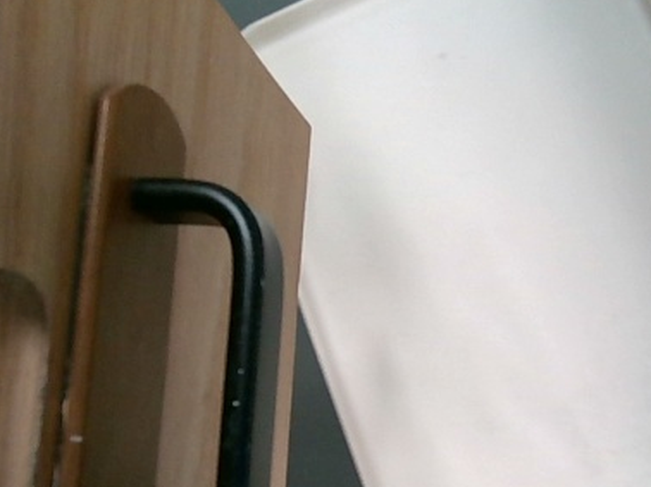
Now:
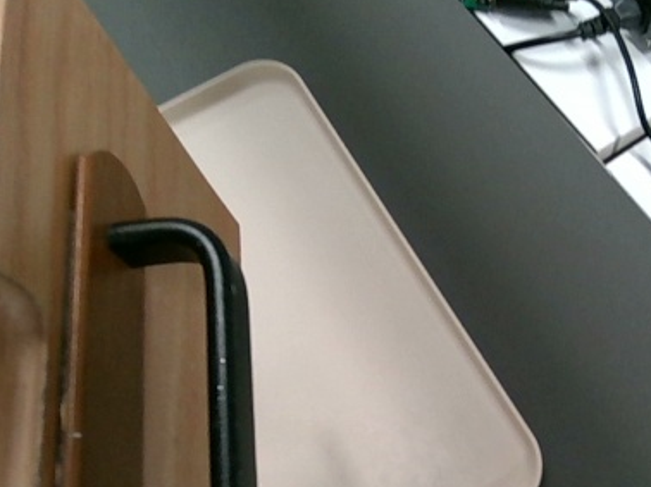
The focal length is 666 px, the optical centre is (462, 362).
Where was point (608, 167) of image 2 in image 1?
out of view
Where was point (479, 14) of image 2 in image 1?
out of view
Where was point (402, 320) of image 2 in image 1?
out of view
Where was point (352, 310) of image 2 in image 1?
[641, 204]
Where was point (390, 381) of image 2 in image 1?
out of view
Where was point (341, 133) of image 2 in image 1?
out of view
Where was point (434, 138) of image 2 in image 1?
out of view
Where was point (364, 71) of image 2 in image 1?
out of view
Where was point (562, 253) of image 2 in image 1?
out of view
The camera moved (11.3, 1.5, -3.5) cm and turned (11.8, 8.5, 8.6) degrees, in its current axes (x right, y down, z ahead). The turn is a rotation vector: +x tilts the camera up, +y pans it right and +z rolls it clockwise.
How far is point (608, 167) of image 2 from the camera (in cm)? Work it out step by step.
In image 1: out of view, so can't triangulate
Depth by eye: about 48.3 cm
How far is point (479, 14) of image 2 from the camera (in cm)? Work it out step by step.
In image 1: out of view, so can't triangulate
Depth by eye: about 53.0 cm
